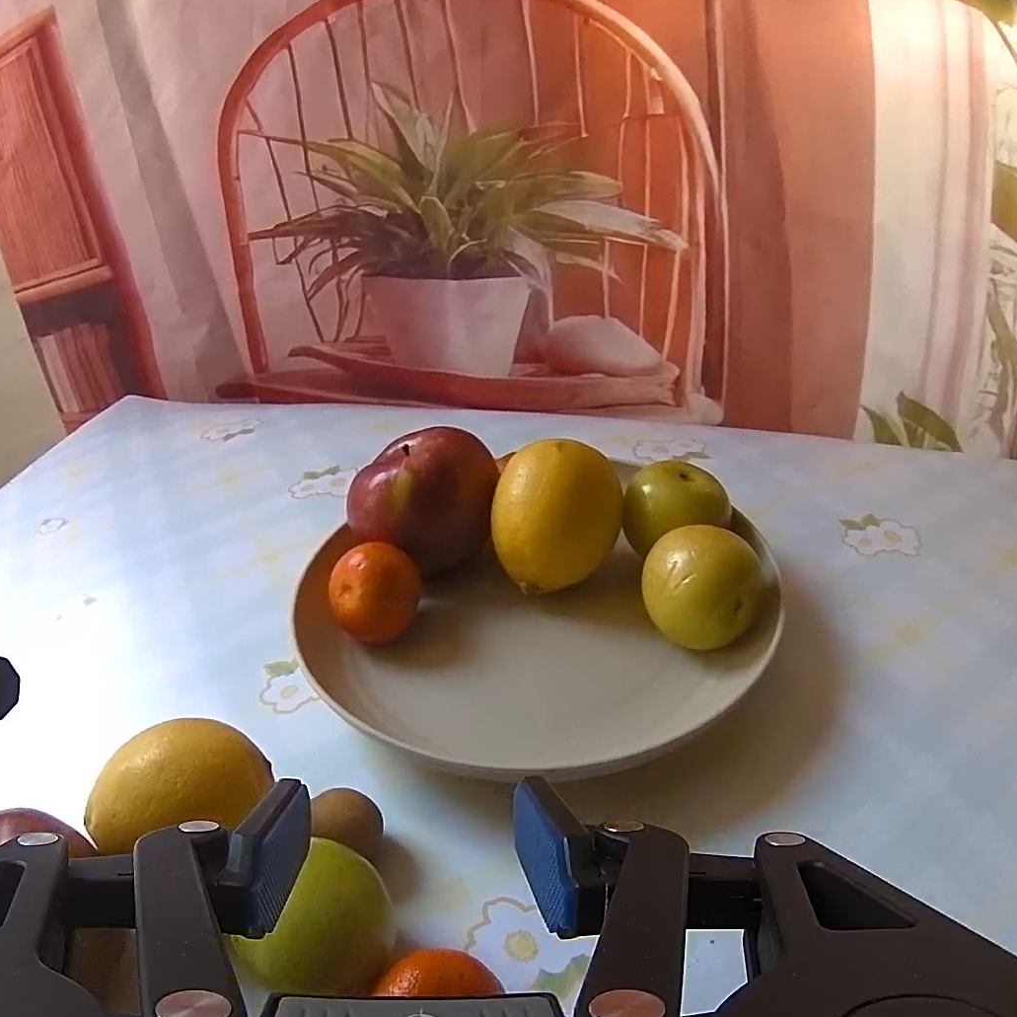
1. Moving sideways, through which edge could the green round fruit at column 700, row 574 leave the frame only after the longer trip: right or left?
left
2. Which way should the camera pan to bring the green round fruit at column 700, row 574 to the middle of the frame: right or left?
right
